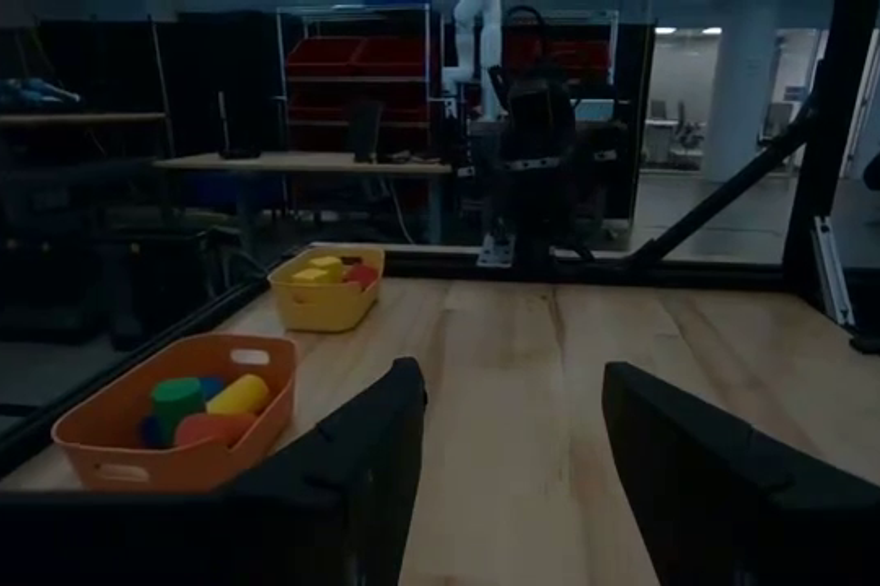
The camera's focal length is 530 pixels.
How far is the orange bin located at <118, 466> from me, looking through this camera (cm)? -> 29.4 centimeters
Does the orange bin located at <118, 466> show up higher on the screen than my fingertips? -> No
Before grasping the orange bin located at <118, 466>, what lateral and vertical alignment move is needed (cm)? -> Left 21.1 centimeters, down 13.4 centimeters
